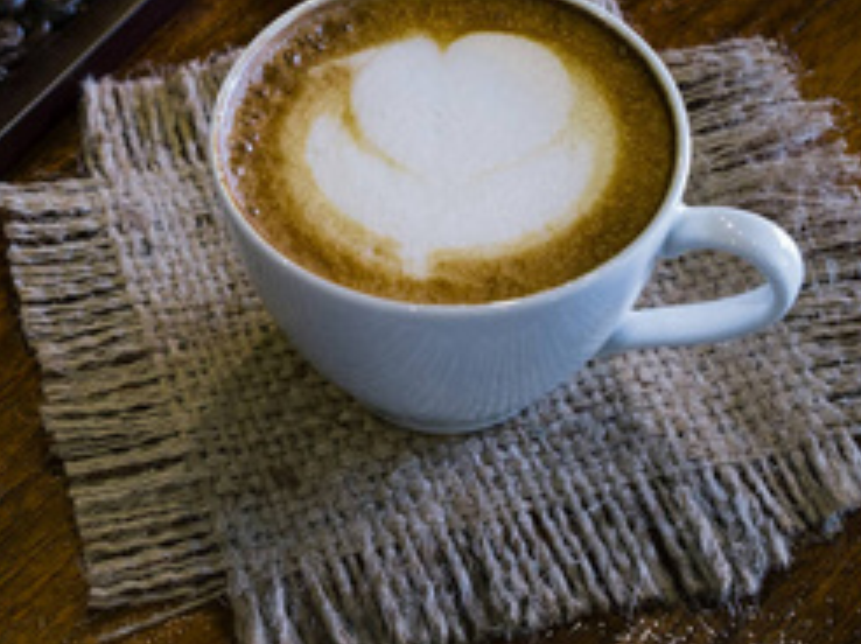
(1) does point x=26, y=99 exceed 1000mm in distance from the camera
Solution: No.
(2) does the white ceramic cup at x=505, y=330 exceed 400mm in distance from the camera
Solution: Yes.
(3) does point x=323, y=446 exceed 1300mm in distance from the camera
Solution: No.
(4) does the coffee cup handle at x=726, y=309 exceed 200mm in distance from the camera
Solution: Yes.
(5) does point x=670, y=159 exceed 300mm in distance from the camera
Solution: Yes.
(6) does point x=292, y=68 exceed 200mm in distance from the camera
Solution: Yes.
